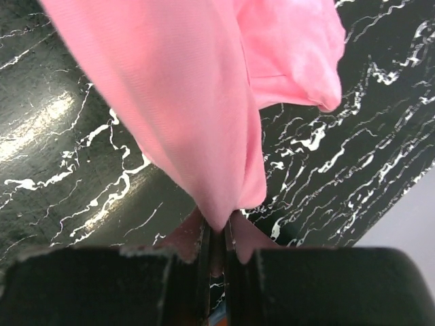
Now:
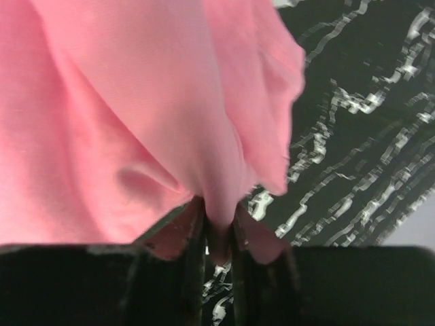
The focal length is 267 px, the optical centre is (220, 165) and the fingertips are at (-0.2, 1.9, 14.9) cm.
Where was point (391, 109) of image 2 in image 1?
[403, 87]
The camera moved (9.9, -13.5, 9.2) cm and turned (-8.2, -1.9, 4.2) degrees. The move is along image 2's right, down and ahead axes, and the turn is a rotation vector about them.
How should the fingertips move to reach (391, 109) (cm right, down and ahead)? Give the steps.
In image 1: (403, 87)
Lens distortion: small
Corrected for the turn = (403, 87) rotated by (8.2, 1.9, -4.2) degrees = (420, 26)
Shift in y = 26 - 109 = -83 px
Pixels from centre = 26 - 165 = -139 px
Depth = (focal length * move down - pixels from centre * move ahead) / shift = (267 * (-13.5) - (-139) * 9.2) / (-83) = (-3604.5 - (-1278.8)) / (-83) = -2325.7 / (-83) = 28.0 cm
Right of the camera ~ 18.2 cm
Down from the camera ~ -6.1 cm
Offset = (right, down, depth) - fingertips = (18.2, -6.1, 28.0) - (-0.2, 1.9, 14.9) = (18.4, -8.0, 13.1) cm
Between the fingers? no
